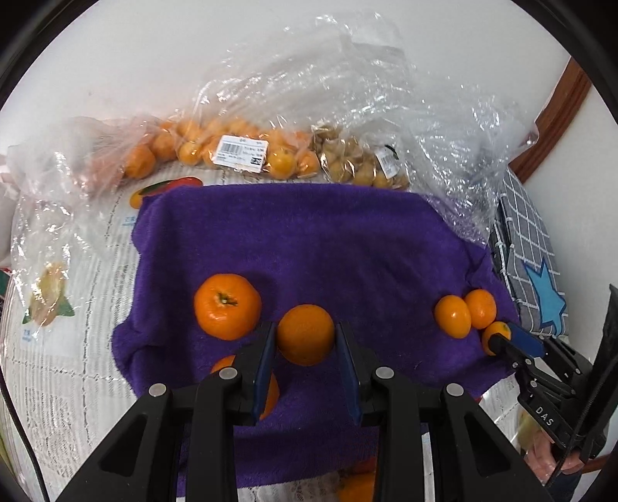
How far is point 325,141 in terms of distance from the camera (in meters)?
0.26

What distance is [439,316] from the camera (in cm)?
18.0

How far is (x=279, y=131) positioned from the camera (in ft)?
0.77

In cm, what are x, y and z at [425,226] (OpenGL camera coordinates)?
(13.5, 4.7, -24.2)

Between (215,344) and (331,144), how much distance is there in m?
0.25

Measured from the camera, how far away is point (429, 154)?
23.4cm

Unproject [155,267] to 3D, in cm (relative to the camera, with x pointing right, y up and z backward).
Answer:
(-9.9, 0.1, -13.6)

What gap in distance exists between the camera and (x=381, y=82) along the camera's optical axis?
211 millimetres

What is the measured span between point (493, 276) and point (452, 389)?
21.6cm

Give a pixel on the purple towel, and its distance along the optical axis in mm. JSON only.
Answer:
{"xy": [309, 239], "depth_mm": 208}

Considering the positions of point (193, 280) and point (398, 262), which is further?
point (398, 262)

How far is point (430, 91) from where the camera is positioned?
0.606ft

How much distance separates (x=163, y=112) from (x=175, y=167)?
0.10m

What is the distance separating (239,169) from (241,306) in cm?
16.7

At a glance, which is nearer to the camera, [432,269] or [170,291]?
[170,291]

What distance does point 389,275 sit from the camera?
20.5cm

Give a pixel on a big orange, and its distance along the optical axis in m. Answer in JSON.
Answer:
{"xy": [227, 306], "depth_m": 0.128}

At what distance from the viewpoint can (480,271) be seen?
20.1 centimetres
